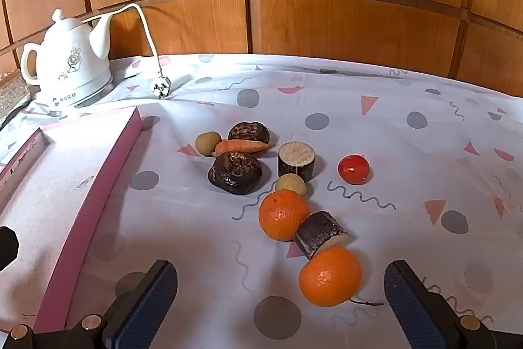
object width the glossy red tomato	3.0 centimeters
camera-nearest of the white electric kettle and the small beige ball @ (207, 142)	the small beige ball
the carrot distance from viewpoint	28.1 centimeters
